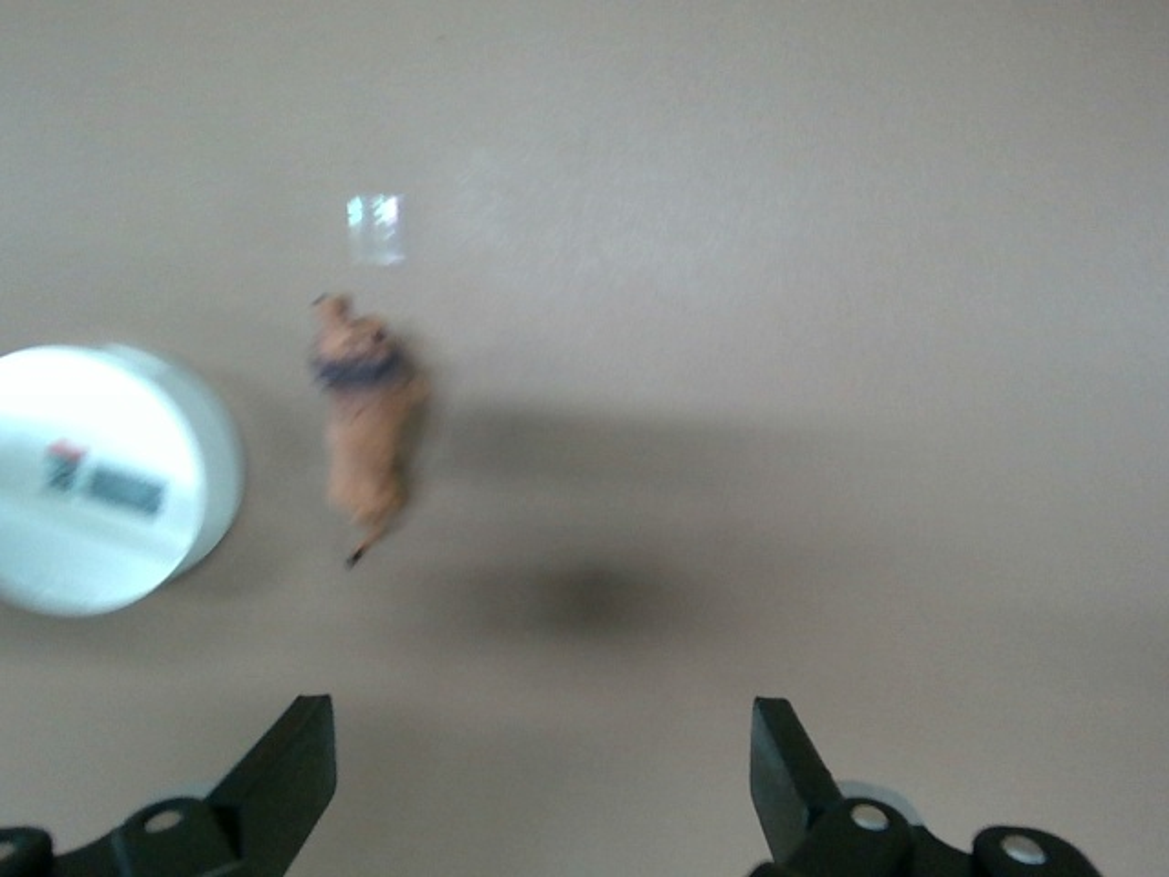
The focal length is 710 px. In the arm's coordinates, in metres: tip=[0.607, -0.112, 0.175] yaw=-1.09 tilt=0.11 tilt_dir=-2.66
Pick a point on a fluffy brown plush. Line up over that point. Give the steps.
Fluffy brown plush: at (371, 379)
Where the gripper would land: (568, 497)
Error right in the image ≈ -0.074 m
Error up in the image ≈ 0.067 m
Image right, in the arm's axes = (cos(yaw), sin(yaw)) = (cos(-1.09), sin(-1.09)) = (0.462, -0.887)
Image up, in the arm's axes = (-sin(yaw), cos(yaw)) = (0.887, 0.462)
Move = error right × image right + error up × image up = -0.074 × (0.462, -0.887) + 0.067 × (0.887, 0.462) = (0.025, 0.097) m
Target = tip + move = (0.607, -0.112) + (0.025, 0.097) = (0.632, -0.015) m
Distance to move = √(0.025² + 0.097²) = 0.100 m
Already lined up (within 0.02 m)? 0.100 ≥ 0.02, so no
